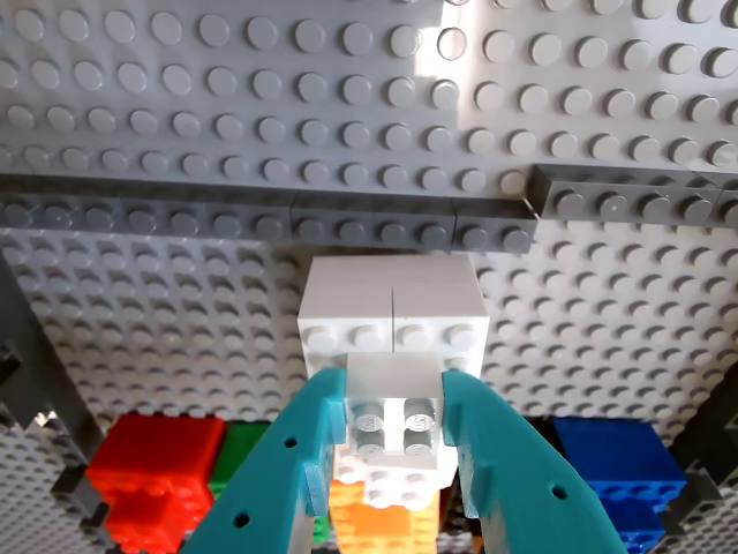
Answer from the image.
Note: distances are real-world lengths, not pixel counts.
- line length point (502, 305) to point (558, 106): 0.04 m
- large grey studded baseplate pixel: (347, 104)
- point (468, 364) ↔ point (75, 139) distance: 0.08 m
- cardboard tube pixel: not in the image
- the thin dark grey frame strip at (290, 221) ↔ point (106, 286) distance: 0.05 m
